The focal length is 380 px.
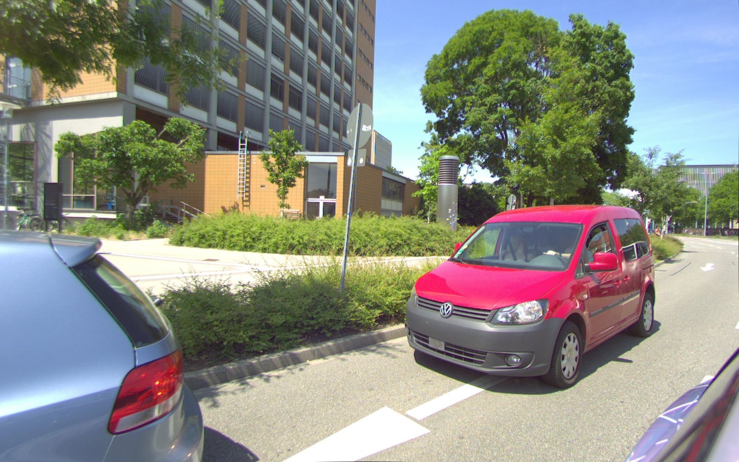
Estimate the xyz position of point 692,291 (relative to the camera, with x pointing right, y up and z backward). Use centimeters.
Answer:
(807, -153, -941)

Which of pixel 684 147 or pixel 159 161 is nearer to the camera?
pixel 159 161

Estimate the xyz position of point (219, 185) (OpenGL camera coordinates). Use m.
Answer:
(-9.25, 2.54, -24.33)

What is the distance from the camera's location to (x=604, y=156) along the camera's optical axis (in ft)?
101

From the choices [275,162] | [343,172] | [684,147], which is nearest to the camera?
[275,162]

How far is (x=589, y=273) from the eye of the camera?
402 cm

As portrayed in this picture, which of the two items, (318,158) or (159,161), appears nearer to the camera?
(159,161)

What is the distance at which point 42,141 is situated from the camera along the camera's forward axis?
952 inches

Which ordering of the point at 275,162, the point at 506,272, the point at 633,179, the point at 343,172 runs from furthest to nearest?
the point at 343,172 → the point at 633,179 → the point at 275,162 → the point at 506,272

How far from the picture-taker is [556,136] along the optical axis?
9855 mm

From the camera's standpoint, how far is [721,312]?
6.94 metres

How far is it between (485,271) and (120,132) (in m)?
22.5

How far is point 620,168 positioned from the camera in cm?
3043

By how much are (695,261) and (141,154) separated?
91.6 feet

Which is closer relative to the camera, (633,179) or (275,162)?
(275,162)

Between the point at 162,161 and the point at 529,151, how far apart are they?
1730 cm

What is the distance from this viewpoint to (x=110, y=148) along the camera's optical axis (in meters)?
19.6

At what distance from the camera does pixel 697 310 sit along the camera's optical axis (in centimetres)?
719

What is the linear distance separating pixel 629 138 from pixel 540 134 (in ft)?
73.4

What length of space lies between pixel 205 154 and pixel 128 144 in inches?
224

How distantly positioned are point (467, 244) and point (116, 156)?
20.8m

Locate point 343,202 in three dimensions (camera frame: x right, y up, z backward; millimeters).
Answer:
(-1230, 1384, -22493)

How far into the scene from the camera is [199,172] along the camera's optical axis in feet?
80.9
